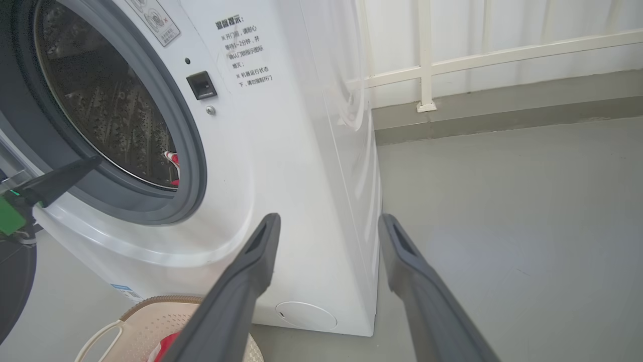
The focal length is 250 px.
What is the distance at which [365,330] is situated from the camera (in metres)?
0.379

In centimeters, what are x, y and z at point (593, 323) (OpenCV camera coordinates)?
(40.5, 21.2, 34.0)

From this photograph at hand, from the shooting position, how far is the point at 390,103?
0.942m

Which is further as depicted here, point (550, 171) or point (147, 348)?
point (550, 171)

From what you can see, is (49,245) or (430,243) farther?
(49,245)

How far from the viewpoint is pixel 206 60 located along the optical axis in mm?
194

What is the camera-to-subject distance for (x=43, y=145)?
1.114 feet

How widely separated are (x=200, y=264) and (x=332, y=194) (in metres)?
0.252

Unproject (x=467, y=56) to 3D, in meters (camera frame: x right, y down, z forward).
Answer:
(0.472, -0.397, 0.777)

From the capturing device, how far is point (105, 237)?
16.32 inches

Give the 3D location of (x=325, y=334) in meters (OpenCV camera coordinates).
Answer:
(0.009, 0.274, 0.439)

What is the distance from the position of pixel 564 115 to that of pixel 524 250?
533mm

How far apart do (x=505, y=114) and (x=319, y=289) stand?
2.593 ft

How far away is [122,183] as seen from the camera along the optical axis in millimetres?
410

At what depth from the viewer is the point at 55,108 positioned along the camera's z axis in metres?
0.360

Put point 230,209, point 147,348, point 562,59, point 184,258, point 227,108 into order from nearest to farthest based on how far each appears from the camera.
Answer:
point 227,108, point 230,209, point 184,258, point 147,348, point 562,59

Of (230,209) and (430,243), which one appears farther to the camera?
(430,243)

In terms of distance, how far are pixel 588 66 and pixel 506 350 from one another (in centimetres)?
99.1

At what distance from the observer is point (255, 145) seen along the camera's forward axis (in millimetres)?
212

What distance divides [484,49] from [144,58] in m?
0.923

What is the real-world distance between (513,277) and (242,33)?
1.802 feet

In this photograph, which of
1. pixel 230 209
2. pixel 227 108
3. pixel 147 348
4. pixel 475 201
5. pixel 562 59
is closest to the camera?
pixel 227 108

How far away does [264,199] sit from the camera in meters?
0.247
